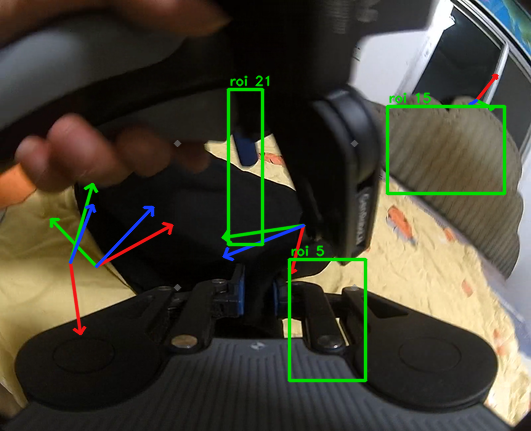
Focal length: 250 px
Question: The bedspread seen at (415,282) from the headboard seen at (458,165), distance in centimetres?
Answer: 131.9 centimeters.

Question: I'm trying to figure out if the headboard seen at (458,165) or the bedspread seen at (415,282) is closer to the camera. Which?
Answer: The bedspread.

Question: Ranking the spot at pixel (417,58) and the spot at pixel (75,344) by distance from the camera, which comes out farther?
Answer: The spot at pixel (417,58).

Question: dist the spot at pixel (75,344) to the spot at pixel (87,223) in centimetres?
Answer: 16.4 centimeters.

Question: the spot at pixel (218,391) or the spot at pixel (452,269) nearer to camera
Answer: The spot at pixel (218,391).

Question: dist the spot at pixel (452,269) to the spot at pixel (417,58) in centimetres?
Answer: 130.2 centimeters.

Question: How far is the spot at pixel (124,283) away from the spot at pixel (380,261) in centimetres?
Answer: 35.5 centimeters.

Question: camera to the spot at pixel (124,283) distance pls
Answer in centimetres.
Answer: 15.9 centimeters.

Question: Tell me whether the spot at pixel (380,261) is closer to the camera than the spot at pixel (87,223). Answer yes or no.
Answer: No.

